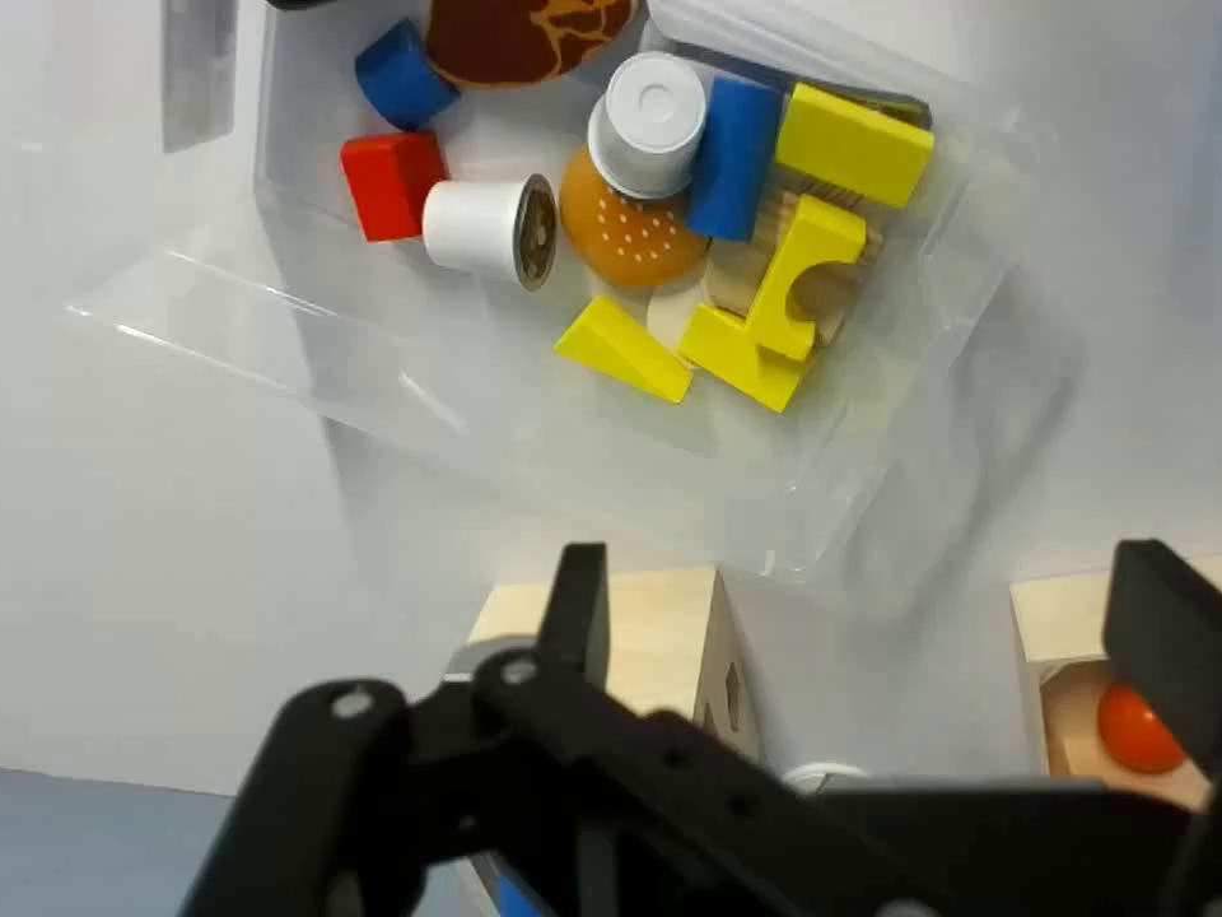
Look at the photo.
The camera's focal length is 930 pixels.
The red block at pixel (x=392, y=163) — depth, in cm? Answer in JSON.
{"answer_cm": 40}

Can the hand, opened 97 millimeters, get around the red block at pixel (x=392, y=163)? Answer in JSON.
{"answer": true}

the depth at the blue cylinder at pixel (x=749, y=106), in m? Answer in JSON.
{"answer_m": 0.37}

